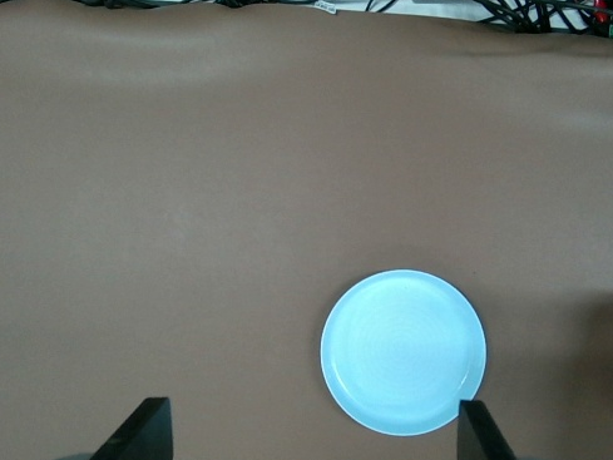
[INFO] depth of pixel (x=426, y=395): 54.2 centimeters
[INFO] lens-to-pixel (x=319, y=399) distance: 55.8 centimeters
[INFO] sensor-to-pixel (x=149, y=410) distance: 14.1 centimeters
